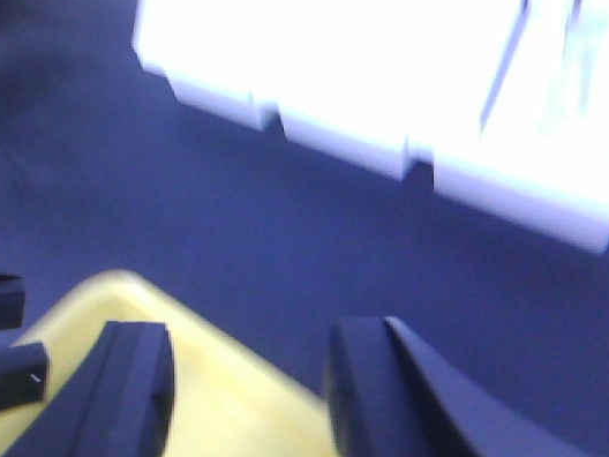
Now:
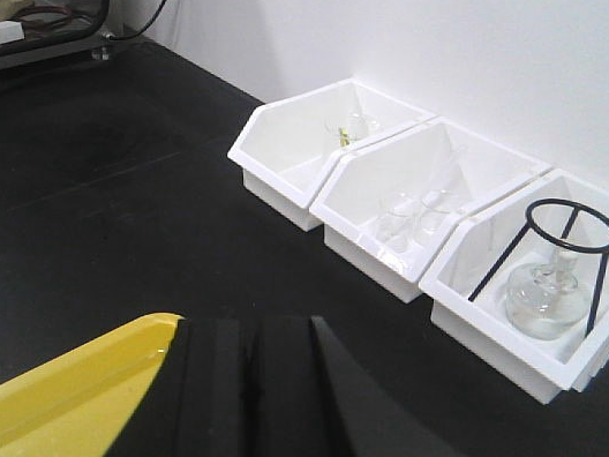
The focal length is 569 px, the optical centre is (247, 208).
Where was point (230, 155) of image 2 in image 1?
[145, 64]
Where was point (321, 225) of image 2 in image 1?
[276, 118]
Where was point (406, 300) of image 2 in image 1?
[399, 177]
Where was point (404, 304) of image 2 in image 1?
[397, 182]
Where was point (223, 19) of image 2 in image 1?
out of view
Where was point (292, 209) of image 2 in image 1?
[237, 110]
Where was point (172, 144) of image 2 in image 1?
[82, 76]
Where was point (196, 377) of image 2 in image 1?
on the gripper
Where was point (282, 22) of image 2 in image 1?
out of view
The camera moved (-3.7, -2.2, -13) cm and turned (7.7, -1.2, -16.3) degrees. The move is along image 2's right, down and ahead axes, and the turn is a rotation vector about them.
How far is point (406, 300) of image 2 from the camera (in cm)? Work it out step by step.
Same point in image 1: (399, 177)
Lens distortion: small
With the camera's turn undone = (399, 177) rotated by (-7.7, 1.2, 16.3) degrees = (405, 299)
Parallax in x = 405 - 406 = -1 px, too small to triangulate
Estimated depth ≈ 62.5 cm
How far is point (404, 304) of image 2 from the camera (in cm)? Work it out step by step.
Same point in image 1: (397, 182)
Lens distortion: small
With the camera's turn undone = (397, 182) rotated by (-7.7, 1.2, 16.3) degrees = (401, 303)
Parallax in x = 401 - 404 = -3 px, too small to triangulate
Estimated depth ≈ 62.6 cm
